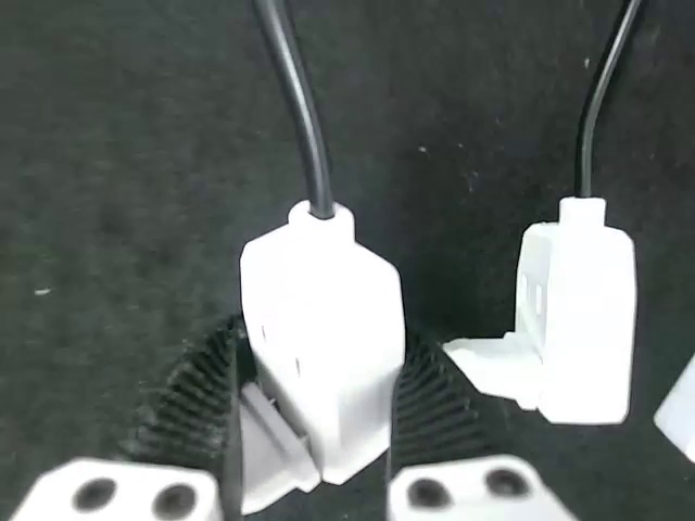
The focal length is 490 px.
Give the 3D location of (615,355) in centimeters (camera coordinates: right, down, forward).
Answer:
(6.2, 2.3, 11.2)

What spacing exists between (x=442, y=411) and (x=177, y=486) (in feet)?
0.155

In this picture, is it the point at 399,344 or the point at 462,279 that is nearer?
the point at 399,344

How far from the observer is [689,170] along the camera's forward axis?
0.136 metres

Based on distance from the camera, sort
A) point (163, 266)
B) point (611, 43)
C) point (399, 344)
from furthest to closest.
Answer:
point (163, 266), point (611, 43), point (399, 344)

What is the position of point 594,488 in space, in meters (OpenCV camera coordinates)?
(0.083, 0.078, 0.163)

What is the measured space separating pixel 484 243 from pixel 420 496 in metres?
0.085

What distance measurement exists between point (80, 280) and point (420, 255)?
4.10 inches

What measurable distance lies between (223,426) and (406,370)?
0.039m

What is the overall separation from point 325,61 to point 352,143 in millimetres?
23

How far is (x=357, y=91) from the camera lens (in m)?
0.134

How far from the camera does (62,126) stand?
5.50 inches

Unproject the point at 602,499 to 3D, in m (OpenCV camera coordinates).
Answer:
(0.087, 0.082, 0.164)

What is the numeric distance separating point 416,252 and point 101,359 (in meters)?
0.107

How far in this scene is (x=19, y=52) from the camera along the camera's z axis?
135 mm

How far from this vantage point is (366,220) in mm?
143

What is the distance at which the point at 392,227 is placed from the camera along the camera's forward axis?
0.470 feet

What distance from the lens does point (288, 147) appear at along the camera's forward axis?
139 mm

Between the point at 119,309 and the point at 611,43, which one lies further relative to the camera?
the point at 119,309

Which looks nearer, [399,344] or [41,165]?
[399,344]

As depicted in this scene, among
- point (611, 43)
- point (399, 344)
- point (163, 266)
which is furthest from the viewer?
point (163, 266)

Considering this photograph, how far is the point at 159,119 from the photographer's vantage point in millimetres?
138

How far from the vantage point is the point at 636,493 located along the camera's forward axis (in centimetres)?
16.3
